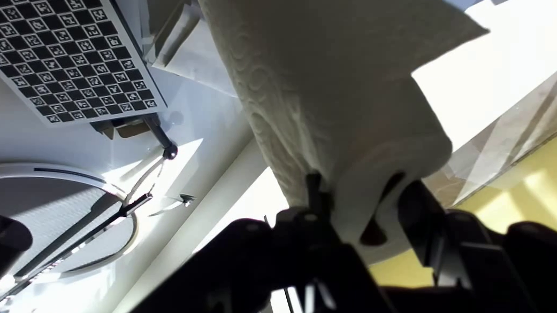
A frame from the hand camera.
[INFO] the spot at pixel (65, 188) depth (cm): 81.1
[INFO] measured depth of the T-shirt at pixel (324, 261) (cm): T-shirt not found
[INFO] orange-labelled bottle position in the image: Not visible
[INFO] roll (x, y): (331, 72)
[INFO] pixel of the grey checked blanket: No grey checked blanket in this image
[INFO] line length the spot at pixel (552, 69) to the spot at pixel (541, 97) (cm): 35.4
